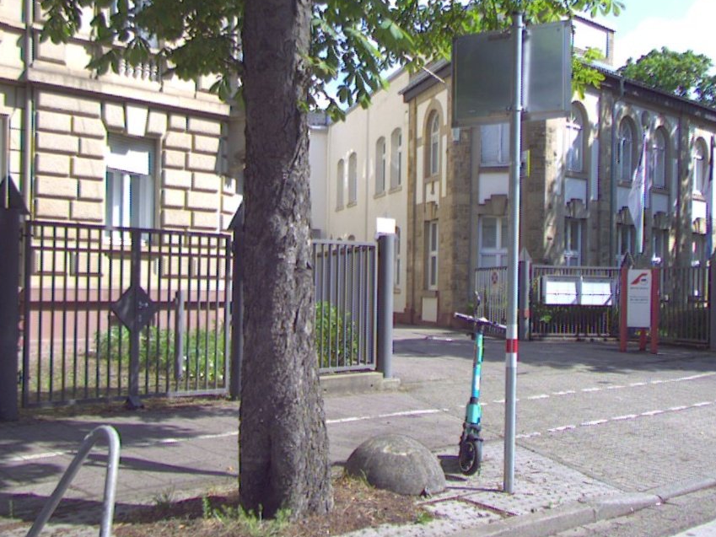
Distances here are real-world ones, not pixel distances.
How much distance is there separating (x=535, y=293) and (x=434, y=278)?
7.18m

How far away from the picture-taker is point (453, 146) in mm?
25970

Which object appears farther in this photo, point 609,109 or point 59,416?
point 609,109

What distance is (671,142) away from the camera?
102 ft

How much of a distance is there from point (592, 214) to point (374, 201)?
9578mm

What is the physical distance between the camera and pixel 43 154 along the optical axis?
14.1m

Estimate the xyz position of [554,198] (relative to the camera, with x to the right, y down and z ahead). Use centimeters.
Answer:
(573, -199, 2534)

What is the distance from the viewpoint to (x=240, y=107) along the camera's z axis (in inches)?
662

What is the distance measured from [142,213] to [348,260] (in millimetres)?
6460

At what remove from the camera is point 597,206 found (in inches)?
1074

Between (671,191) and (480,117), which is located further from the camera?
(671,191)

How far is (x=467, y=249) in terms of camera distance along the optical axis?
84.2 ft

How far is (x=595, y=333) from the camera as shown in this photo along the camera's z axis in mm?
21889

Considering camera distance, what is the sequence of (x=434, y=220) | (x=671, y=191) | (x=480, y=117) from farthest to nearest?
(x=671, y=191), (x=434, y=220), (x=480, y=117)

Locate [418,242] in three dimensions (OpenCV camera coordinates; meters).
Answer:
(2.02, -0.87, 29.05)

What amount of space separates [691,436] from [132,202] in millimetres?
11055

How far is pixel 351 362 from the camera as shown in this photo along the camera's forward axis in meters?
12.6

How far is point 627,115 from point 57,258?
21.0 m

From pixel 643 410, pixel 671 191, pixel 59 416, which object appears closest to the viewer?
pixel 59 416

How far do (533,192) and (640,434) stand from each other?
54.4 ft

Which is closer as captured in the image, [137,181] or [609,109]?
[137,181]

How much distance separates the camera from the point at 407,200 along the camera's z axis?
30.0 metres

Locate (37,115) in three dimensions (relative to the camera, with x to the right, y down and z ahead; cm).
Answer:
(-556, -255, 1411)
